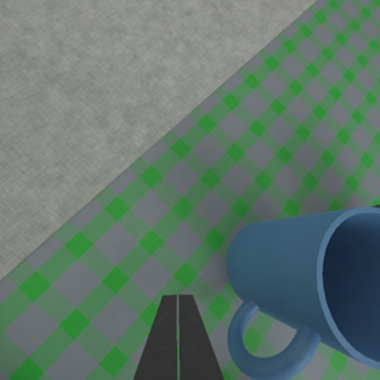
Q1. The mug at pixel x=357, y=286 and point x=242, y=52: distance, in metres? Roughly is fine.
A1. 1.23

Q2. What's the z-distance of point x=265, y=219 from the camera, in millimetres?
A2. 206

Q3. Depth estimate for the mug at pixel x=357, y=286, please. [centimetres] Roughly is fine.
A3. 15

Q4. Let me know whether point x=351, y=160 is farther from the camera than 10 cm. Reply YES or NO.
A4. YES.

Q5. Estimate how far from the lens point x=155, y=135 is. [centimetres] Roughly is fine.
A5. 91

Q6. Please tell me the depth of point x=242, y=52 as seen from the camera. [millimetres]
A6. 1134

